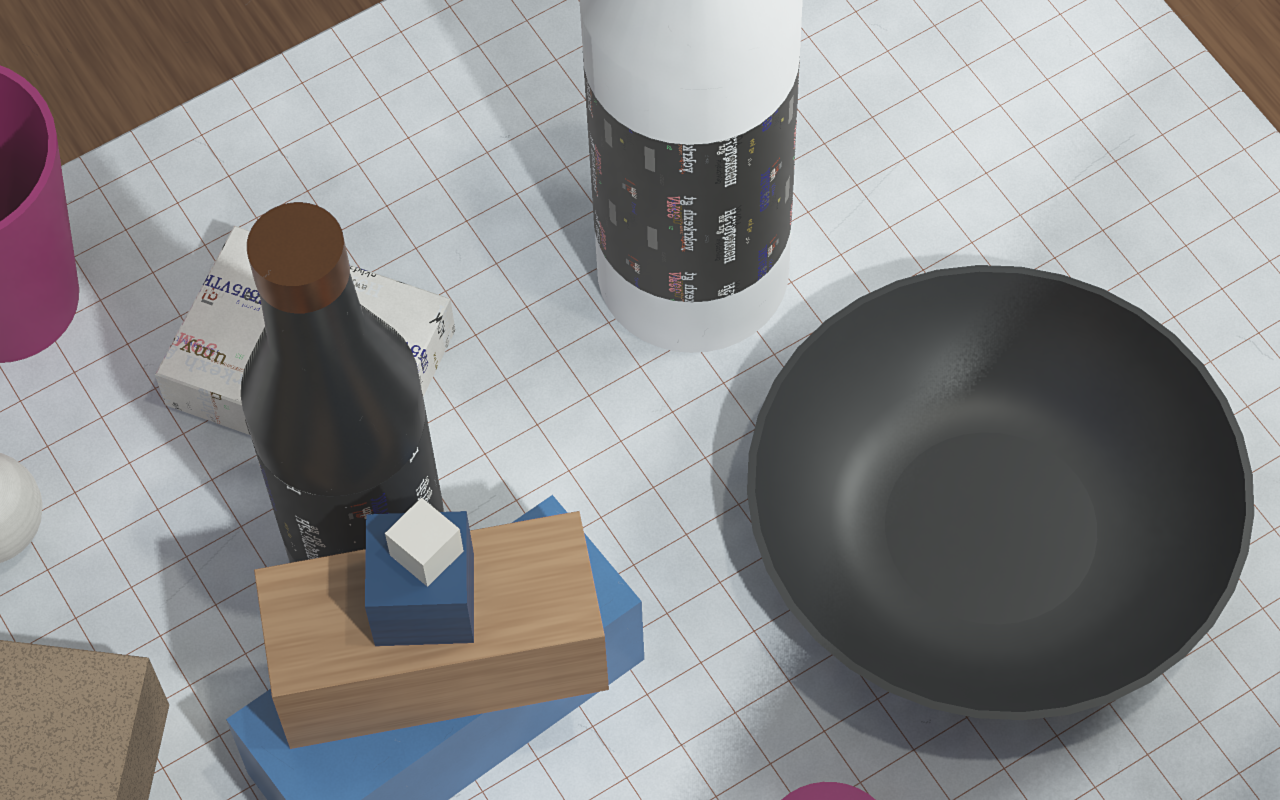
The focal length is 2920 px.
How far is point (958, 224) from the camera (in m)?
1.162
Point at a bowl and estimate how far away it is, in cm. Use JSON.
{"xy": [1000, 492], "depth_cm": 110.2}
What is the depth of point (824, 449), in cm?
109.9
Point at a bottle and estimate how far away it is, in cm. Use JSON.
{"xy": [329, 392], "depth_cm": 94.2}
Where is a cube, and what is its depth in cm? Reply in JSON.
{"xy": [424, 542], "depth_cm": 93.4}
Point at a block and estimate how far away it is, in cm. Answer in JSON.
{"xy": [433, 683], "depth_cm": 98.0}
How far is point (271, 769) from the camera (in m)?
1.004
